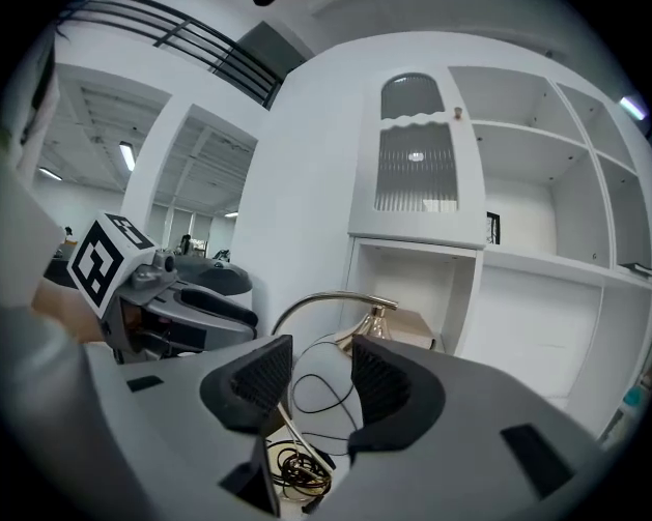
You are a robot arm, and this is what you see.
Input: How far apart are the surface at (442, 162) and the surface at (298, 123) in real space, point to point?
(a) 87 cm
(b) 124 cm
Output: (b)
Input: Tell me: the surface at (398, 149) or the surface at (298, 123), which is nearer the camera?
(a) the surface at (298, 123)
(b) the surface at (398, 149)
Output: (b)
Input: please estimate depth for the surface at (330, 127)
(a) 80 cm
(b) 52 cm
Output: (a)
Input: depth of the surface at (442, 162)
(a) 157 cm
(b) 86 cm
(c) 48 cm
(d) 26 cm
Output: (d)
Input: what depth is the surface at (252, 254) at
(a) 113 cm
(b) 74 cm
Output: (a)
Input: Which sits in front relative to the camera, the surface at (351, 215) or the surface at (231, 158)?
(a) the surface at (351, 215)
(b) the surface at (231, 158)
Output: (a)
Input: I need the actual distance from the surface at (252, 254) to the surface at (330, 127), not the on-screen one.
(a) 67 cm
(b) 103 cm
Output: (b)
